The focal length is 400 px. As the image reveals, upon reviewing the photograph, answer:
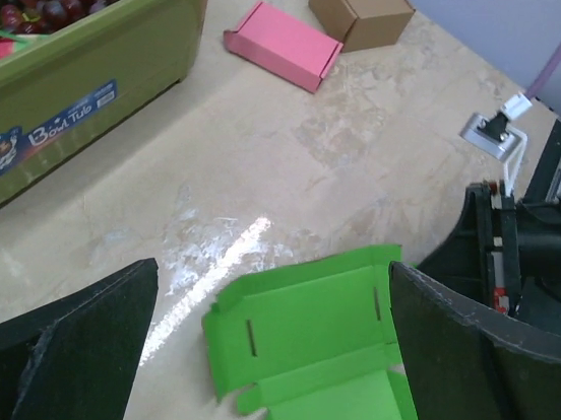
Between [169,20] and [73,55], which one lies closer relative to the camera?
[73,55]

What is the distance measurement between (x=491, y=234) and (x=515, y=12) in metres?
0.515

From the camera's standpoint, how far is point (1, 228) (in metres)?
0.355

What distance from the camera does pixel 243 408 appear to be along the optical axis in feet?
1.113

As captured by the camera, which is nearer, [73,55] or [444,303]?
[444,303]

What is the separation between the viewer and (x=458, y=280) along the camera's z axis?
0.330 m

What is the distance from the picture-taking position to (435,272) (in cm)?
34.2

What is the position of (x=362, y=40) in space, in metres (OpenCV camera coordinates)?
(0.118, -0.246, 0.563)

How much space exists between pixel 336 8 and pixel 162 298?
44.3 cm

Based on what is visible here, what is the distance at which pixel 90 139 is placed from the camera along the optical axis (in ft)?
1.260

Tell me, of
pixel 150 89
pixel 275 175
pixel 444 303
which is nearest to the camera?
pixel 444 303

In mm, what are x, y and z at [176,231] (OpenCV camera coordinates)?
(-102, 21, 394)

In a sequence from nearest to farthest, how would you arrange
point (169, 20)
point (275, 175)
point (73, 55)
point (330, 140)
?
1. point (73, 55)
2. point (169, 20)
3. point (275, 175)
4. point (330, 140)

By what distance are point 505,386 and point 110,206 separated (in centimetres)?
38.1

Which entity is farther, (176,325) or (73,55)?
(176,325)

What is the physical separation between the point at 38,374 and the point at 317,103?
477 mm

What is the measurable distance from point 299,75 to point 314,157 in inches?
4.55

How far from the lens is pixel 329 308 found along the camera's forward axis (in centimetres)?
36.4

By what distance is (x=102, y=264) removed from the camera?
363 mm

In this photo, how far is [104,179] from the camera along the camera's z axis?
1.306ft

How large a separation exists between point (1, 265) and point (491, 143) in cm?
42.1

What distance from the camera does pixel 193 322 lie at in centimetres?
36.3

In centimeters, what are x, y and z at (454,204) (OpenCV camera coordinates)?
(22.5, -0.7, 50.1)
